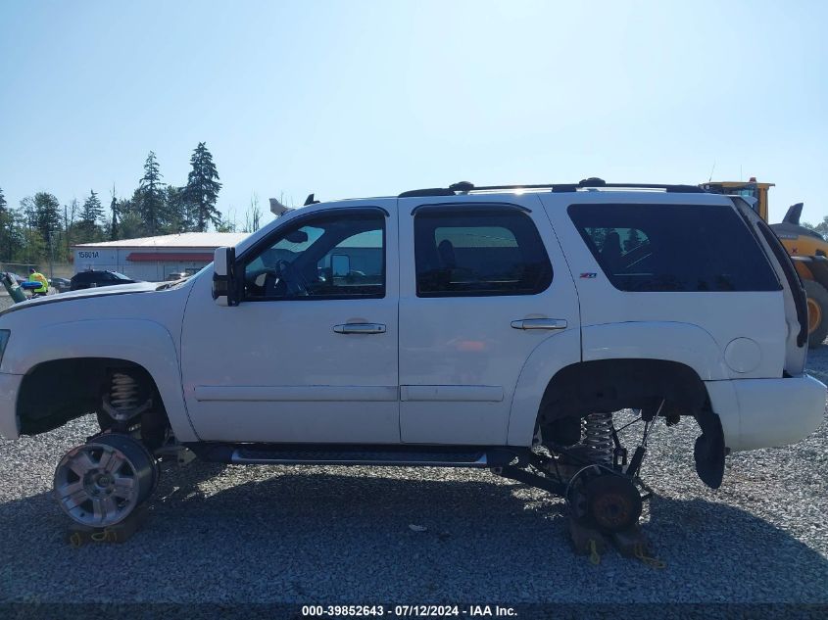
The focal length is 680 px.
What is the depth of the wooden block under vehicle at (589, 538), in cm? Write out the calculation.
Opposite edges: (566, 524), (606, 545)
True span ≈ 28.3 cm
Apparent span = sqrt((606 - 566)^2 + (545 - 524)^2) = 45 px
Distance from the camera = focal length * true span / apparent span = 680 * 28.3 / 45 = 427.6 cm
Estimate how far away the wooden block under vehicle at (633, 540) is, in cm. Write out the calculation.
Opposite edges: (631, 526), (644, 559)
True span ≈ 21.8 cm
Apparent span = sqrt((644 - 631)^2 + (559 - 526)^2) = 35 px
Distance from the camera = focal length * true span / apparent span = 680 * 21.8 / 35 = 423.5 cm
